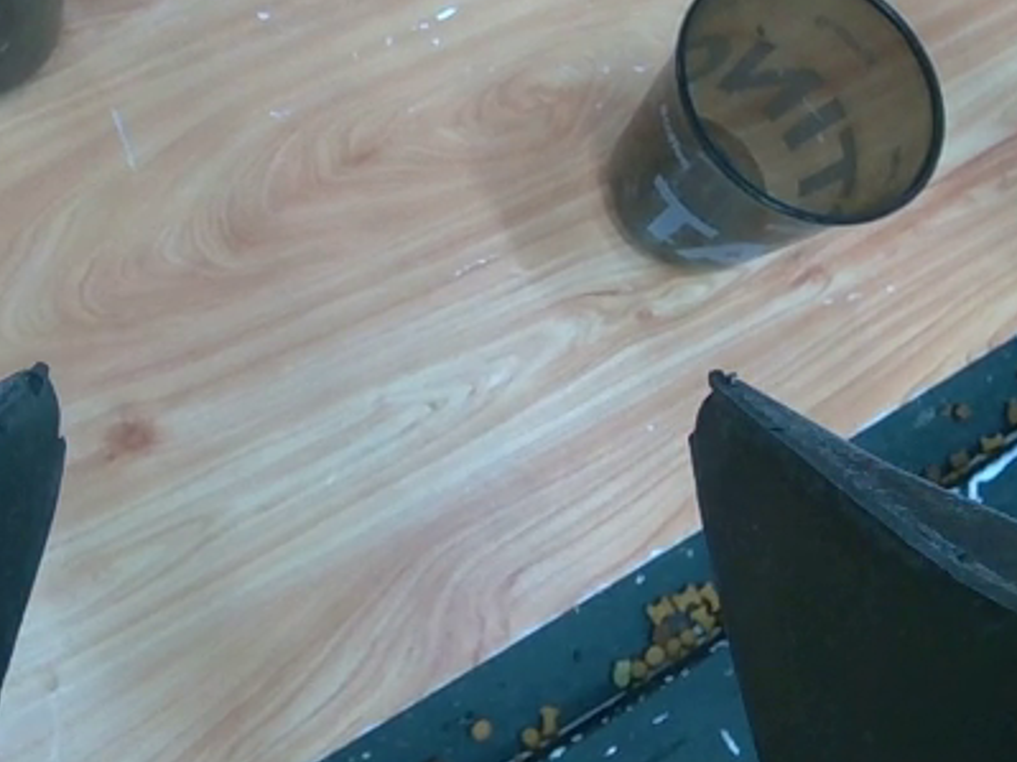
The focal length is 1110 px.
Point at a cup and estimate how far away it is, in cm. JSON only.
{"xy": [783, 138], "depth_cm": 40.6}
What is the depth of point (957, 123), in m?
0.458
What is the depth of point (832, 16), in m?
0.357
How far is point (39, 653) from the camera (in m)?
0.330
